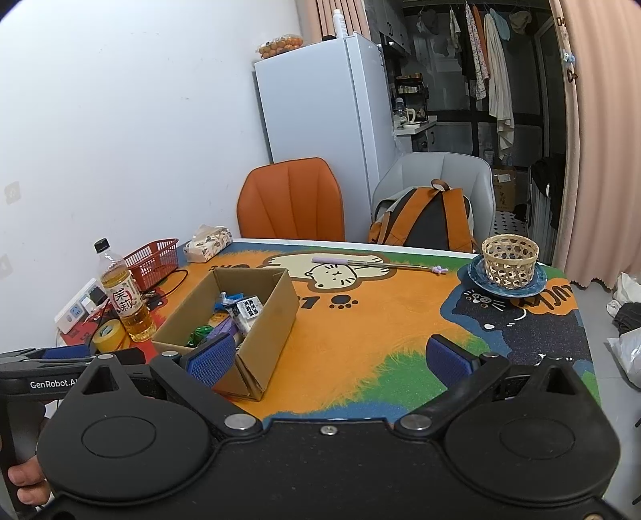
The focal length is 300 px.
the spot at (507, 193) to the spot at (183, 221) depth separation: 1.464 m
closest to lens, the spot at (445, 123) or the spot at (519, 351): the spot at (519, 351)
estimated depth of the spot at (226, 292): 0.540 m
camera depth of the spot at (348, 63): 1.056 m
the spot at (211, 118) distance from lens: 1.086 m
